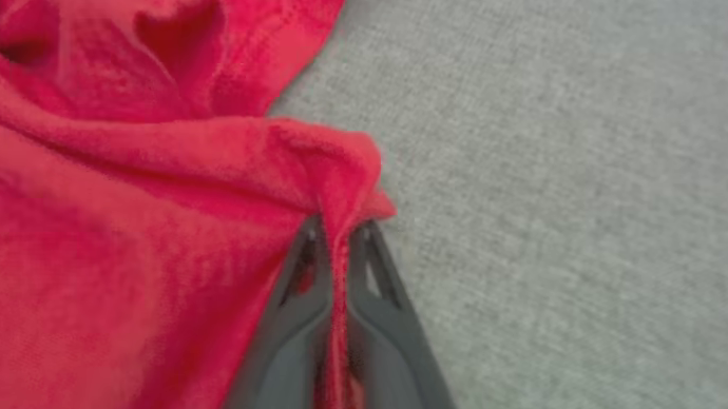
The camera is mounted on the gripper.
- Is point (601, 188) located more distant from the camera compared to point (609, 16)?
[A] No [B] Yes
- A
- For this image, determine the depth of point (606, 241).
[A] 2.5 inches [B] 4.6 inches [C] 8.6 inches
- B
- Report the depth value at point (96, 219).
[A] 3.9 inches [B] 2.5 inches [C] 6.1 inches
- A
